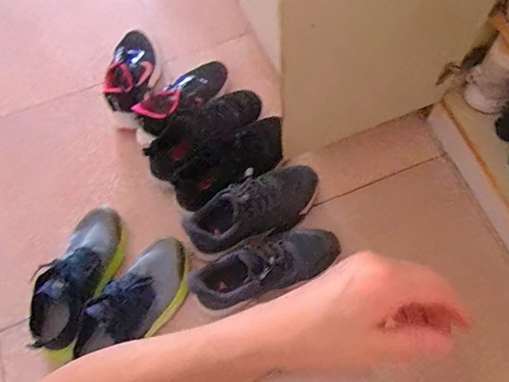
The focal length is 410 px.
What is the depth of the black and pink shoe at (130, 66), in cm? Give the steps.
Opposite edges: (142, 31), (112, 111)
Real span across the line of sight: about 19.4 cm
Apparent span = sqrt((142 - 112)^2 + (111 - 31)^2) = 85 px
Depth = focal length * real span / apparent span = 410 * 19.4 / 85 = 93.6 cm
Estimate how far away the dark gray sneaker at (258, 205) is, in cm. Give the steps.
Opposite edges: (184, 231), (318, 182)
Real span across the line of sight: about 28.3 cm
Apparent span = sqrt((318 - 184)^2 + (231 - 182)^2) = 143 px
Depth = focal length * real span / apparent span = 410 * 28.3 / 143 = 81.1 cm
